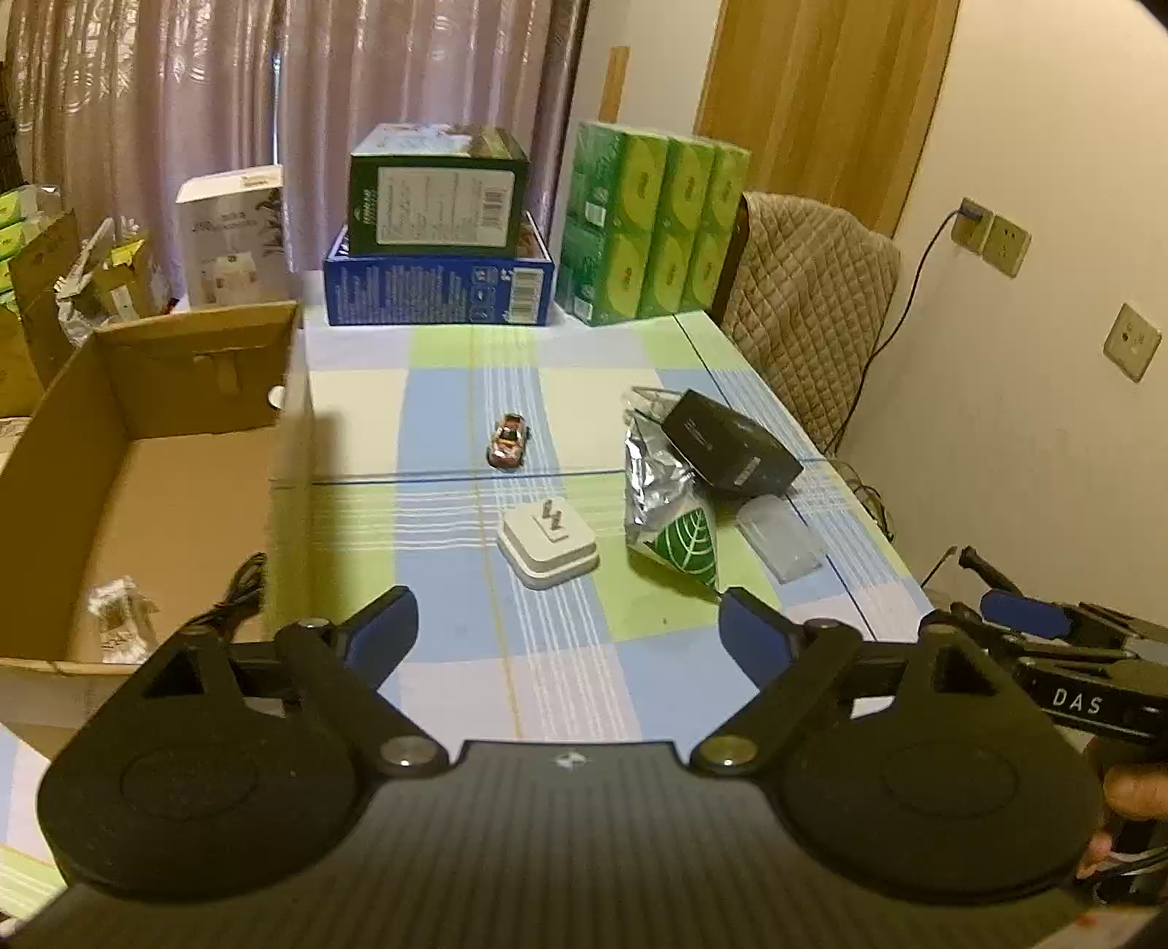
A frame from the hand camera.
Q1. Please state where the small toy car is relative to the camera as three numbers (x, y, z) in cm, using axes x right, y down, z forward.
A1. -5.4, -1.6, 48.2

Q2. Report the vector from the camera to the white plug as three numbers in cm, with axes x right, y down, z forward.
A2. -1.5, 6.0, 38.9

